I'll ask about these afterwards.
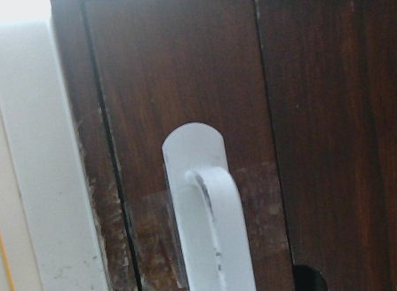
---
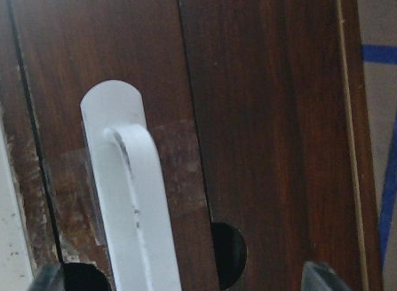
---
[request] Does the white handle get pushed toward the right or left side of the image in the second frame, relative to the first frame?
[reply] Left
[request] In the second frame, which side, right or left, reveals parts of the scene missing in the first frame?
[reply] Right
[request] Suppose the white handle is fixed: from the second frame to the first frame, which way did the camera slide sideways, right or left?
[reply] Left
